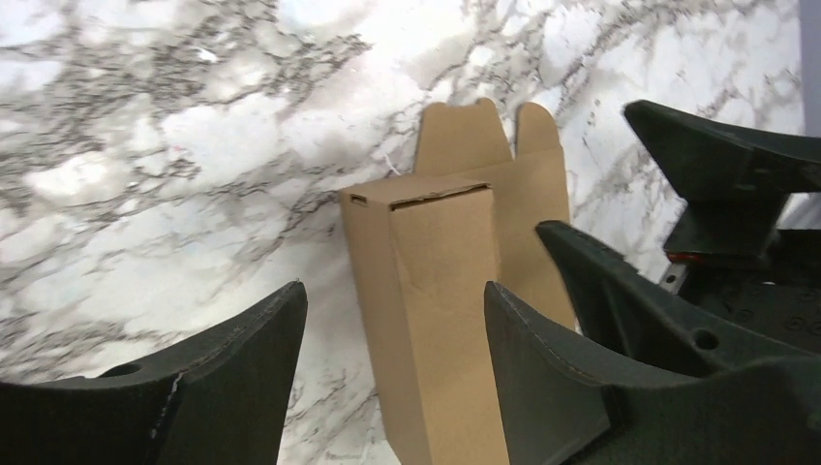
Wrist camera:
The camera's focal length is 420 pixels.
- quick check: the plain brown cardboard box located at (429,228) left or right of the tool tip
- Right
- In the approach direction, what's the distance between the fingertips and the plain brown cardboard box located at (429,228)?
- 37 mm
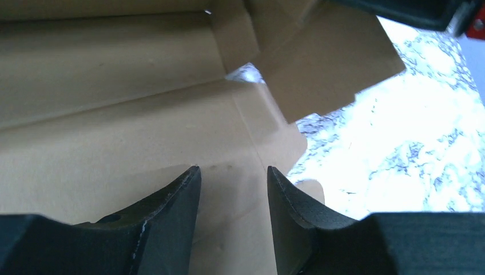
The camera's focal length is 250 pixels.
- quick check: the plain brown cardboard box located at (123,111) left or right of the tool tip
- Left
- In the approach direction, what's the distance between the fingertips and the plain brown cardboard box located at (123,111)?
- 24 mm
